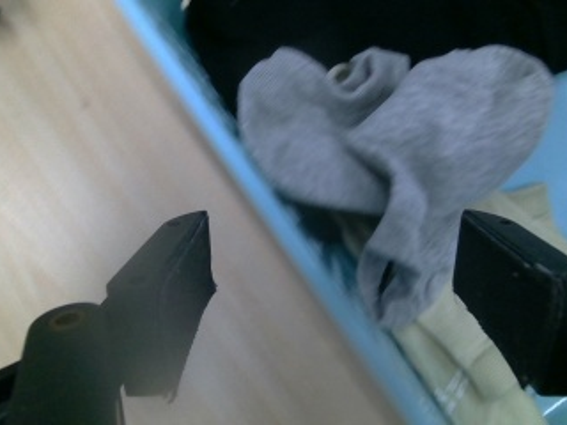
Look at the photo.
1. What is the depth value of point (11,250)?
8.8 inches
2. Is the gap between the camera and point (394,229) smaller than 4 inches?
no
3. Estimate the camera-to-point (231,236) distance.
8.3 inches
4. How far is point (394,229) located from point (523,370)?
2.8 inches
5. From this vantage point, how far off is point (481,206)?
7.5 inches
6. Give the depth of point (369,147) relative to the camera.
5.6 inches
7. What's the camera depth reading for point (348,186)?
5.6 inches
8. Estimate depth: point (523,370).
2.8 inches
